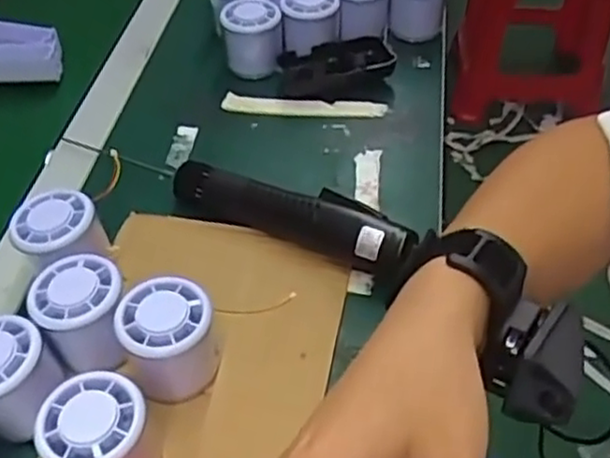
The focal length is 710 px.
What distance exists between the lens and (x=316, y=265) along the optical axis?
51.7cm

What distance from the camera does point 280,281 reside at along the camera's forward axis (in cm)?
50.2

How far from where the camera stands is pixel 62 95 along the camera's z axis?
2.261 feet

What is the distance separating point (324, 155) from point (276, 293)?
0.15 m

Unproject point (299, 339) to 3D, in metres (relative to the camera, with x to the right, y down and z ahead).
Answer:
(-0.003, 0.073, 0.470)

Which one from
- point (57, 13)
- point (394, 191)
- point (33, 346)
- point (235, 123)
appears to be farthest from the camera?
point (57, 13)

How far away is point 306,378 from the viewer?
0.47 m

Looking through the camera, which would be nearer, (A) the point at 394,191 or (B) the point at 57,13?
(A) the point at 394,191

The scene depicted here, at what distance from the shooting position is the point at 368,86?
65.3 cm

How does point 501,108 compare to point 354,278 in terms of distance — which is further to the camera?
point 501,108

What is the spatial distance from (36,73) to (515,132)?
144.4 cm

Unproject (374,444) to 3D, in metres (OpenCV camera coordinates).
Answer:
(0.025, 0.077, 0.256)

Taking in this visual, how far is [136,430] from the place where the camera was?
373 millimetres

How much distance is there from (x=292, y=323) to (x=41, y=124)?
384 mm

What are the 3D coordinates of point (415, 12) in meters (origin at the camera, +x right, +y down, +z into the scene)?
(0.109, -0.213, 0.695)

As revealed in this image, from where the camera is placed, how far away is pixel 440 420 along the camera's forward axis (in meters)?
0.27

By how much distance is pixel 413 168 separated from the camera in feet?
2.00

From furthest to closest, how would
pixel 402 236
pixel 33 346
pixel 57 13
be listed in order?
pixel 57 13 > pixel 402 236 > pixel 33 346

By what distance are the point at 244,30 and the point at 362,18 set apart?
12.1 cm

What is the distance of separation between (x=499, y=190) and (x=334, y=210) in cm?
13.6

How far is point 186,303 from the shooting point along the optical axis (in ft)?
1.40

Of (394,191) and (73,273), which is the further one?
(394,191)

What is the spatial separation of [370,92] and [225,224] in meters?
0.20
